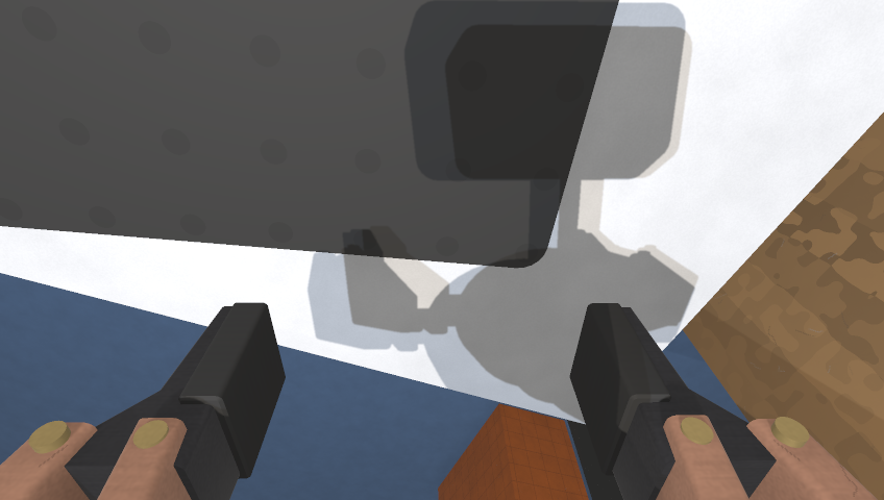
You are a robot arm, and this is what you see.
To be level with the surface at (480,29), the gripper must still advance 8.0 cm.
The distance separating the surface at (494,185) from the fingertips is 8.3 cm.
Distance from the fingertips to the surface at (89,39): 14.2 cm.
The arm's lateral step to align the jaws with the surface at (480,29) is 1.7 cm right.
